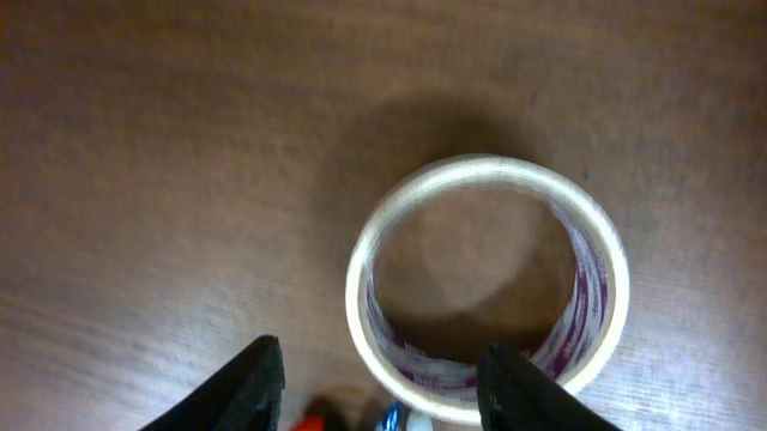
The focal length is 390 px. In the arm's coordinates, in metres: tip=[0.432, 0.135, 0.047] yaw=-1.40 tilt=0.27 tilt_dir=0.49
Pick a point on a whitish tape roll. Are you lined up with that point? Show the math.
Whitish tape roll: pixel (603, 293)
Spot straight below the gripper: (395, 275)
Error right in the picture ≈ 0.066 m
Error up in the picture ≈ 0.005 m, after correcting for the viewing angle (in raw pixels, the point is below the landing spot)
Picture right, in the arm's axes = (cos(yaw), sin(yaw)) = (cos(-1.40), sin(-1.40)) = (0.170, -0.985)
Picture up, in the arm's axes = (-sin(yaw), cos(yaw)) = (0.985, 0.170)
Move = error right * picture right + error up * picture up = 0.066 * (0.170, -0.985) + 0.005 * (0.985, 0.170) = (0.016, -0.064) m
New position = tip + move = (0.432, 0.135) + (0.016, -0.064) = (0.448, 0.071) m
Length of the move = sqrt(0.016^2 + (-0.064)^2) = 0.066 m
Lined up (within 0.02 m)? 0.066 >= 0.02, so no
